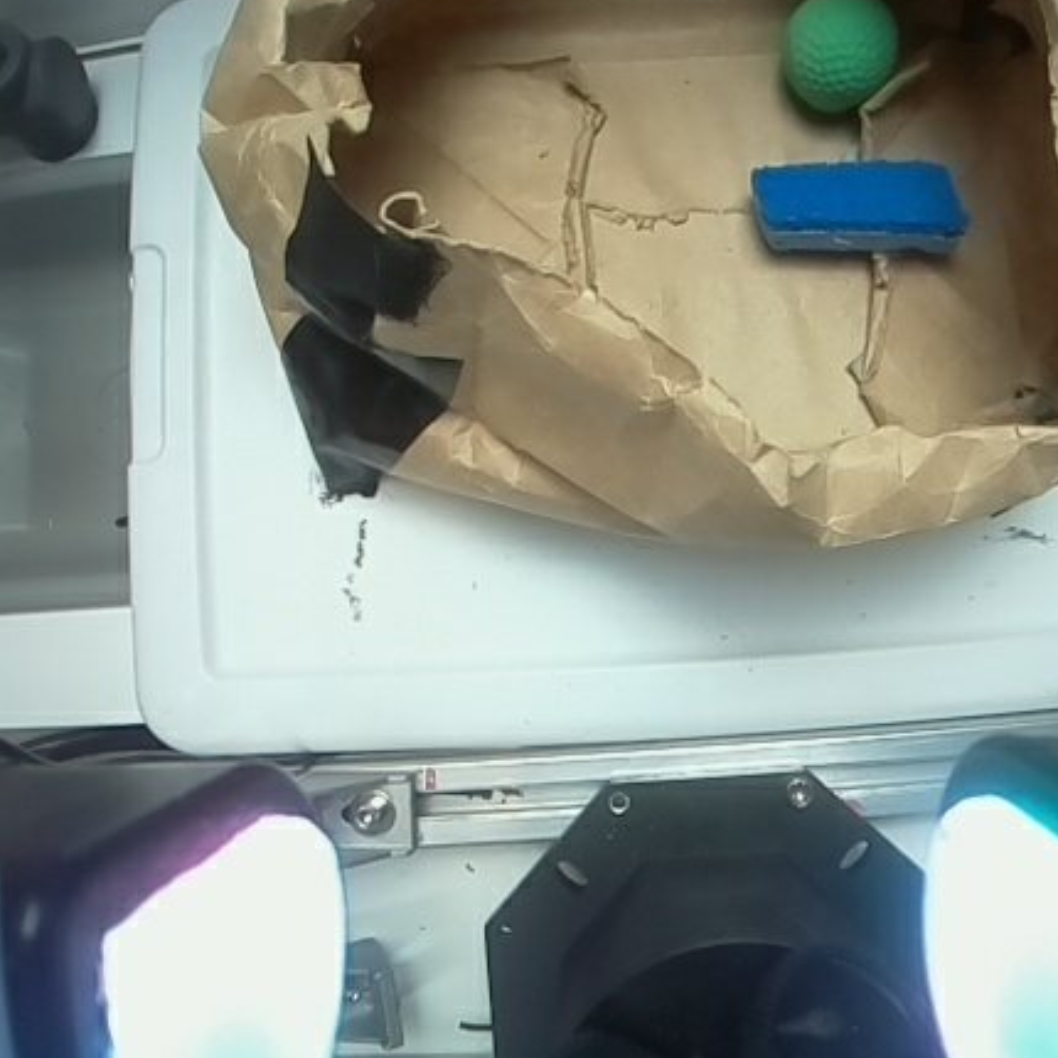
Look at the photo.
Along the camera's viewing axis, the blue sponge at 859,207 is 11.2 in out.
The physical width of the green ball at 840,47 comes out to 1.8 in.
The blue sponge at 859,207 measures 1.3 in across.
The straight-line distance between the white lid at 675,613 and the blue sponge at 859,207 is 6.3 in.
The maximum extent of the blue sponge at 859,207 is roughly 3.0 in.
